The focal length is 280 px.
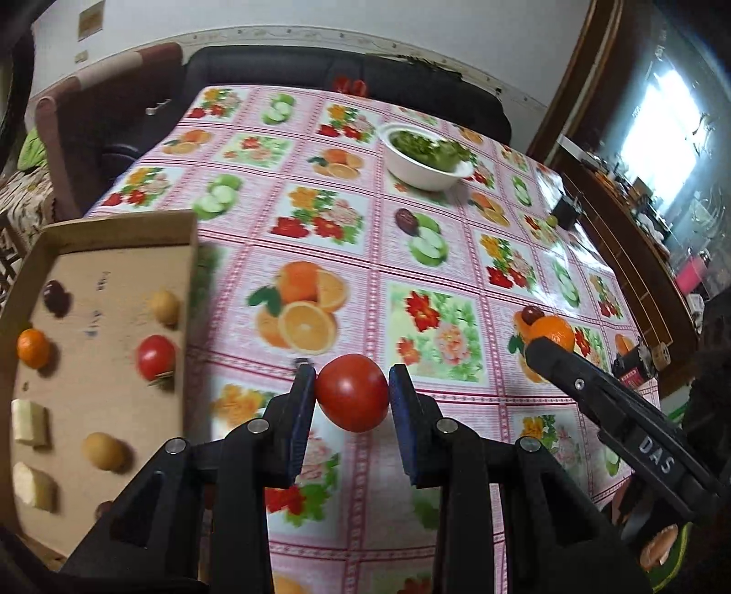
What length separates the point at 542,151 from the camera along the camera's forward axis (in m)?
1.216

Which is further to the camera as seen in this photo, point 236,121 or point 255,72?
point 255,72

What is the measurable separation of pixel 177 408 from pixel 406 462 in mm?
121

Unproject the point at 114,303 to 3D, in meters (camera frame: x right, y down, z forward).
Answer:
(-0.199, 0.003, 0.175)

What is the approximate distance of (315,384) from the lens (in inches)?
4.68

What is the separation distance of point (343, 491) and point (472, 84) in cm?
179.6

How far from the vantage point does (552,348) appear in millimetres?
121

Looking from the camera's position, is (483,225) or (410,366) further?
(483,225)

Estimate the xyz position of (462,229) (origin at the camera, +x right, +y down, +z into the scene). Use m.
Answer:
(0.144, -0.093, 0.341)

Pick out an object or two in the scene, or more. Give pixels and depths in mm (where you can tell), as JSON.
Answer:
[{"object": "cardboard tray", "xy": [105, 320]}, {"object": "red tomato", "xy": [351, 392], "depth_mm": 110}, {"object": "tangerine", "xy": [33, 348]}, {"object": "orange", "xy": [553, 331], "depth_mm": 133}, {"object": "bench", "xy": [256, 366], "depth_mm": 188}]

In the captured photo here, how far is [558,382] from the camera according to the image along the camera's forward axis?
114 millimetres

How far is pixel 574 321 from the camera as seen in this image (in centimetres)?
29.6

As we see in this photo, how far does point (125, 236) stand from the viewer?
20.0cm

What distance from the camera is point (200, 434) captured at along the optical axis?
14.9 centimetres

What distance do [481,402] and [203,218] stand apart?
0.320 metres

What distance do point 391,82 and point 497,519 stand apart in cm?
155.3

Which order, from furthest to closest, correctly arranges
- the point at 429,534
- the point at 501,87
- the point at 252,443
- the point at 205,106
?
the point at 501,87 > the point at 205,106 > the point at 429,534 > the point at 252,443

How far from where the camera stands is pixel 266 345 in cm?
19.9
